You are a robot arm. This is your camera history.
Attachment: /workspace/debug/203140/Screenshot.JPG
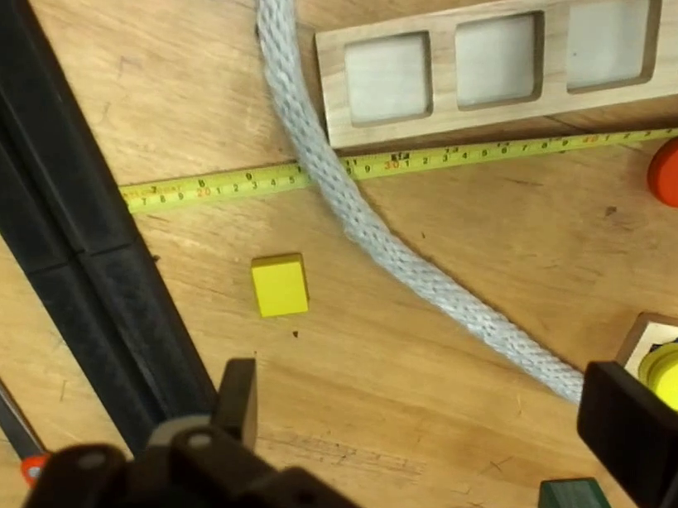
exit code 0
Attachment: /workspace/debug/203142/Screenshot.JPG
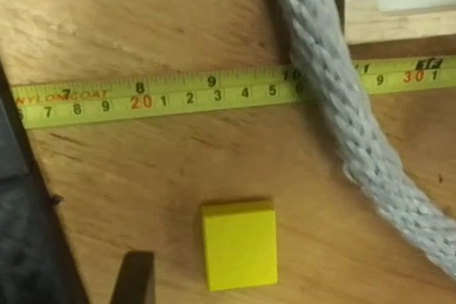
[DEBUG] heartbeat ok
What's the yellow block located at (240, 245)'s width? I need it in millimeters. roughly 28 mm
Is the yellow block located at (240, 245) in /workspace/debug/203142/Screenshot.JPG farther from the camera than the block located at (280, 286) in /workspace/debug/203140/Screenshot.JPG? no
